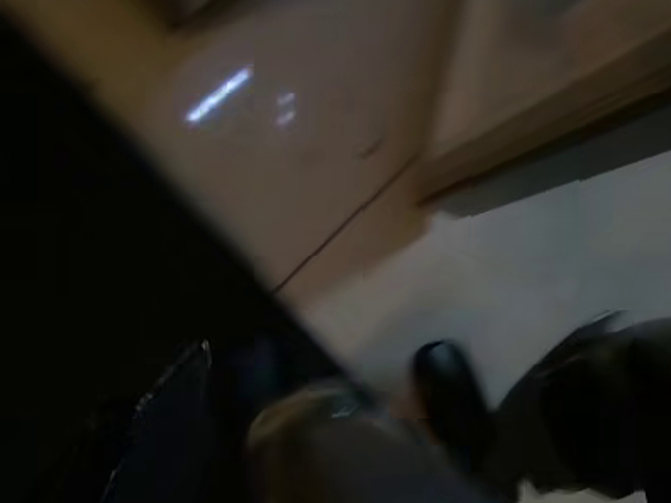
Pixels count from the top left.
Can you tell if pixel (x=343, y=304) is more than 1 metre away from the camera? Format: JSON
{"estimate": false}
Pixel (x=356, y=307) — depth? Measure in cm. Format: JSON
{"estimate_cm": 67}
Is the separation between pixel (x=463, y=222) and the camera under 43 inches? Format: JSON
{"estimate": true}
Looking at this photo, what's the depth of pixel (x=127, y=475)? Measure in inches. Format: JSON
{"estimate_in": 3}
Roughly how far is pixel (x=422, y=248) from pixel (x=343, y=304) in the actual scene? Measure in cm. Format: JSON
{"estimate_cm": 10}
